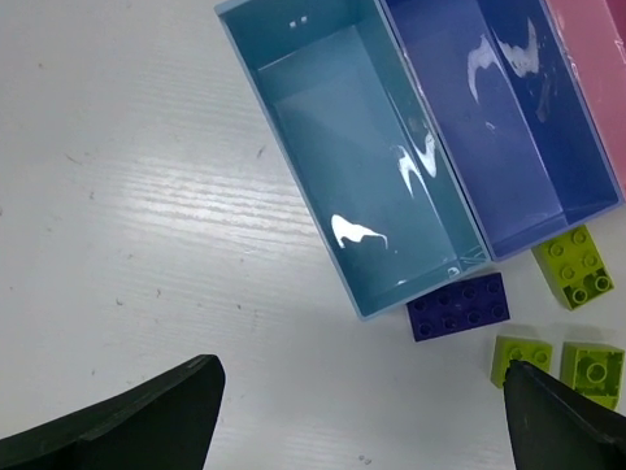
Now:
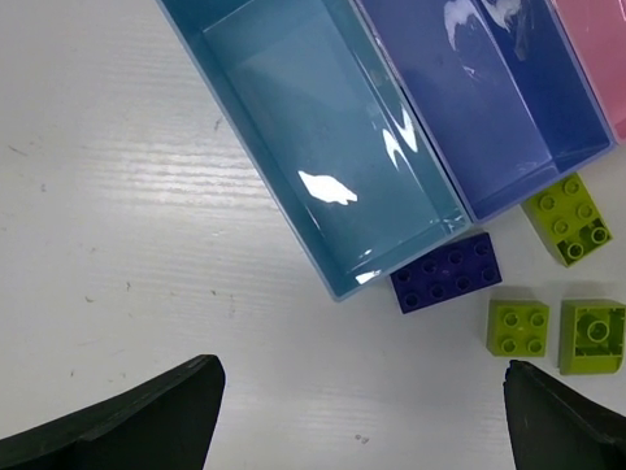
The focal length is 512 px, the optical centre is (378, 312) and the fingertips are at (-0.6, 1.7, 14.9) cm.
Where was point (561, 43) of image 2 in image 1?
[580, 109]
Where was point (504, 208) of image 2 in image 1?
[518, 250]
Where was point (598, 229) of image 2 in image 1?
[601, 277]
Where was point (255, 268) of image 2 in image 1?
[280, 286]
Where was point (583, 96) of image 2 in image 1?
[597, 157]
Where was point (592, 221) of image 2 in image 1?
[596, 270]
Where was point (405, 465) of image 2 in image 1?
out of view
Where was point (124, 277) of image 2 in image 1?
[155, 284]
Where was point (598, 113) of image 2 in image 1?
[609, 173]
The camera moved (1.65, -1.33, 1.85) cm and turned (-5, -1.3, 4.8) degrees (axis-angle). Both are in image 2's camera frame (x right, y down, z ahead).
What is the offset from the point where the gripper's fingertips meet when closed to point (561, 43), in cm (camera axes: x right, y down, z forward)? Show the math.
Match in image 1: (580, 109)
Lens distortion: small
Corrected for the turn = (580, 109) rotated by (5, 1.3, -4.8) degrees = (582, 35)
Disparity in x = 582 - 561 = 21 px
Pixels from centre = 582 - 378 = 204 px
Depth = (focal length * move right - pixels from centre * move ahead) / disparity = (512 * 1.65 - 204 * 1.85) / 21 = (844.8 - 377.4) / 21 = 467.4 / 21 = 22.3 cm
Right of the camera ~ 8.1 cm
Down from the camera ~ -11.9 cm
From the fingertips = (right, down, depth) - fingertips = (8.1, -11.9, 22.3) - (-0.6, 1.7, 14.9) = (8.7, -13.6, 7.4) cm
Between the fingers? no
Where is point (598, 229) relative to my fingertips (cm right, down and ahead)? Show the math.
Match in image 1: (601, 277)
Lens distortion: small
Corrected for the turn = (601, 277) rotated by (5, 1.3, -4.8) degrees = (612, 212)
Disparity in y = 212 - 229 = -17 px
Pixels from centre = 212 - 312 = -100 px
Depth = (focal length * move down - pixels from centre * move ahead) / disparity = (512 * (-1.33) - (-100) * 1.85) / (-17) = (-680.96 - (-185)) / (-17) = -495.96 / (-17) = 29.2 cm
Right of the camera ~ 12.7 cm
Down from the camera ~ -4.8 cm
From the fingertips = (right, down, depth) - fingertips = (12.7, -4.8, 29.2) - (-0.6, 1.7, 14.9) = (13.3, -6.5, 14.3) cm
Between the fingers? no
